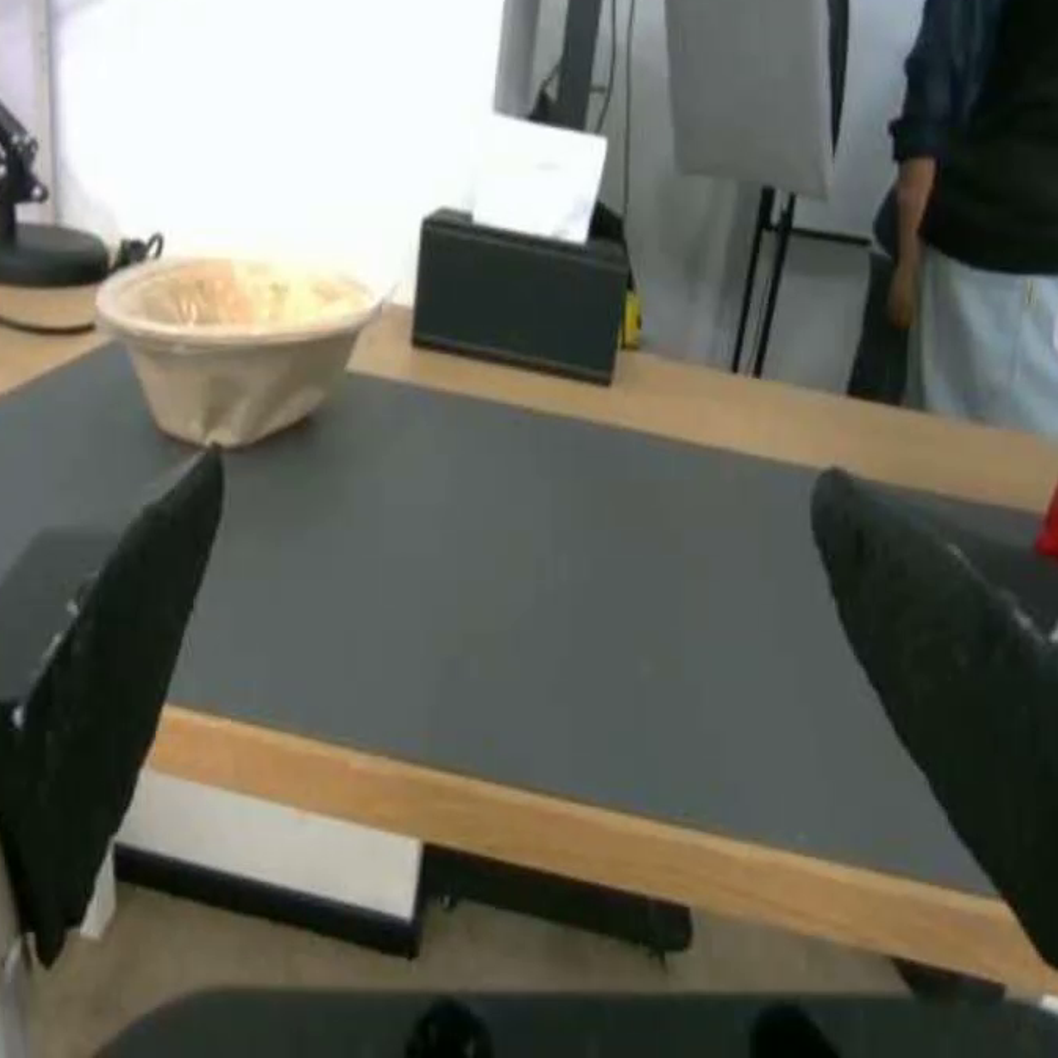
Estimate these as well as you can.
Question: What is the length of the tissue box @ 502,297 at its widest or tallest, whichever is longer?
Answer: 19 cm

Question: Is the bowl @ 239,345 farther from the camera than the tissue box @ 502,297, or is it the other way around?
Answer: the tissue box

